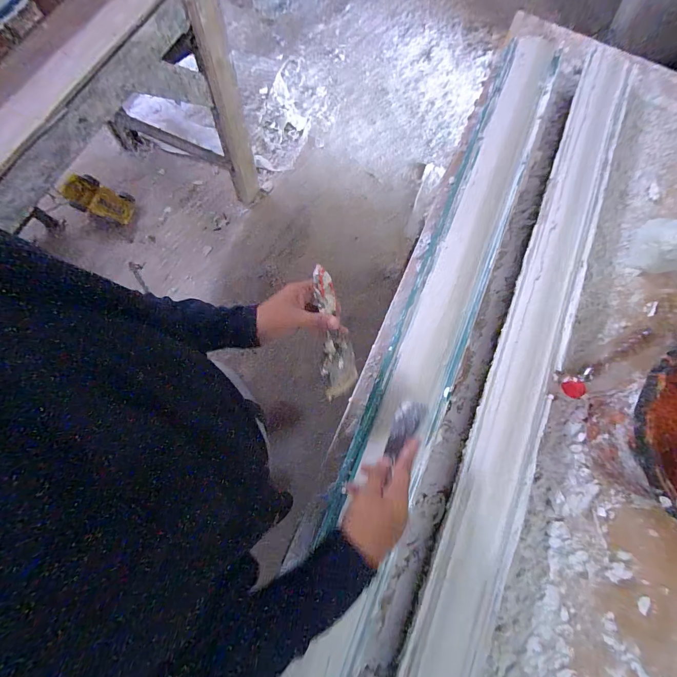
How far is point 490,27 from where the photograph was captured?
192.6cm

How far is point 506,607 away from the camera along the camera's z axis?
0.484 m

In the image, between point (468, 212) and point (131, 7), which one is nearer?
point (468, 212)

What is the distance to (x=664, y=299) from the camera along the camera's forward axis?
604 millimetres

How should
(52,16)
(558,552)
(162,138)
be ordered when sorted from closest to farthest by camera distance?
(558,552), (52,16), (162,138)

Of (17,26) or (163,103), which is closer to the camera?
(17,26)

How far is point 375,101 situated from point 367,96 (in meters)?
0.056

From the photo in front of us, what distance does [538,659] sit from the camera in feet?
1.556

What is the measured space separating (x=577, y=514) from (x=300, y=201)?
1.488m

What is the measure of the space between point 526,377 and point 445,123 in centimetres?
171.2

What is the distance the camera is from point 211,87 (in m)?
1.016

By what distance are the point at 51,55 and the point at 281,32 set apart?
5.606 ft

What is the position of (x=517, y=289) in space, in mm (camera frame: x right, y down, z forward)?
(299, -82, 571)

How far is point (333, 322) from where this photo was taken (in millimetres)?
408

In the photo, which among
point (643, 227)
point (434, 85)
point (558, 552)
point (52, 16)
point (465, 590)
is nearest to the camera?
point (465, 590)

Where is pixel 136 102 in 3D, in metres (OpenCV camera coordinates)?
(-0.952, -1.115, 1.609)

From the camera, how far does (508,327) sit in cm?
55.4

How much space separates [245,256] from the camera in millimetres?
1509

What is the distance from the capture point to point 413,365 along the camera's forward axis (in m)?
0.516

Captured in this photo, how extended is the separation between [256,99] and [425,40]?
3.361 ft

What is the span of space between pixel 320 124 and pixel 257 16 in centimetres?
89.1

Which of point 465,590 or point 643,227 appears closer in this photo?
point 465,590

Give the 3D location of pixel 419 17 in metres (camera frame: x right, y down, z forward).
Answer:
(0.455, -1.797, 1.910)
